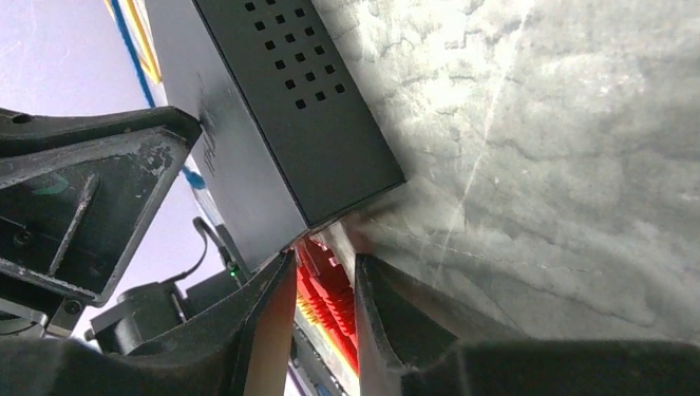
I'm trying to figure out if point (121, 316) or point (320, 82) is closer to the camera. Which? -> point (320, 82)
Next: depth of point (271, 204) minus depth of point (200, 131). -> -53 mm
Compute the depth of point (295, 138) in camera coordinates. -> 97 mm
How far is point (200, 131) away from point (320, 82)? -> 82 mm
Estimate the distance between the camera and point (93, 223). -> 176 mm
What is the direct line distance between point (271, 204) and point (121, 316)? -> 375 mm
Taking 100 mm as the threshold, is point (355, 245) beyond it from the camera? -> yes
